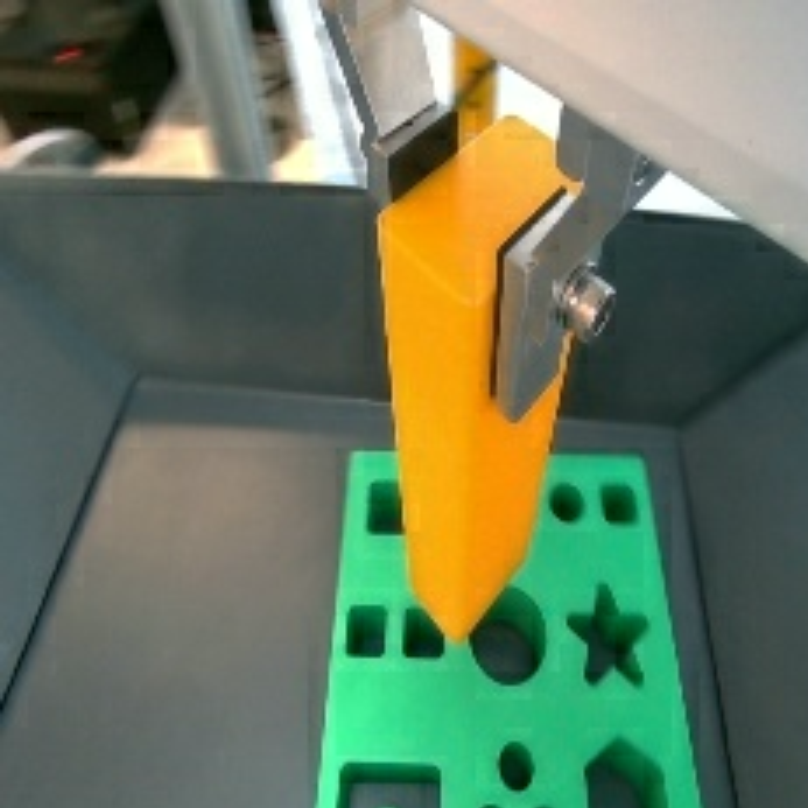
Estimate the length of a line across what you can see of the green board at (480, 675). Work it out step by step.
Real span ≈ 22.5 cm
Edge pixels: (330, 675), (676, 675)
Span in pixels = 676 - 330 = 346 px
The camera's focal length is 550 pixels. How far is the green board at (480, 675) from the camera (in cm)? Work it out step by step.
Depth = focal length * real span / span in pixels = 550 * 22.5 / 346 = 35.8 cm
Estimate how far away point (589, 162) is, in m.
0.114
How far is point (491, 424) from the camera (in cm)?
14.7
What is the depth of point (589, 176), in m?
0.116
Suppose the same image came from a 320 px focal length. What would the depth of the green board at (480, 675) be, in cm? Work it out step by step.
Depth = focal length * real span / span in pixels = 320 * 22.5 / 346 = 20.8 cm
